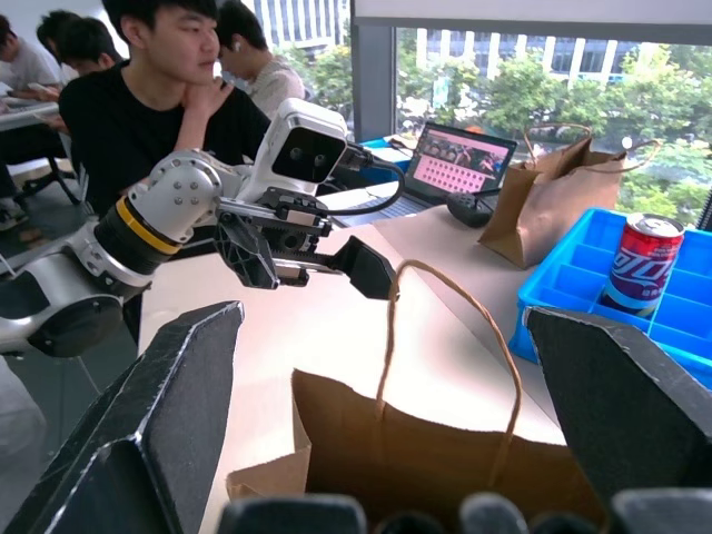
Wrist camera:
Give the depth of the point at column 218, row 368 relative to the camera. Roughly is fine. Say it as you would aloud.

nine centimetres

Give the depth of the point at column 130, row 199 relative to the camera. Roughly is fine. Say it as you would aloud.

thirty-three centimetres

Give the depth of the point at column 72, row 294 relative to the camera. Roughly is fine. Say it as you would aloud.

thirty-two centimetres

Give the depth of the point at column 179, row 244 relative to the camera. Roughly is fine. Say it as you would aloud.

thirty-five centimetres

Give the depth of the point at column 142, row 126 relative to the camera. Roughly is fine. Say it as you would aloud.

ninety centimetres

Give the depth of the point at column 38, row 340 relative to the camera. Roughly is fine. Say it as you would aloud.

thirty-two centimetres

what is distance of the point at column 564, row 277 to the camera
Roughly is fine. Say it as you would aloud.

fifty-four centimetres

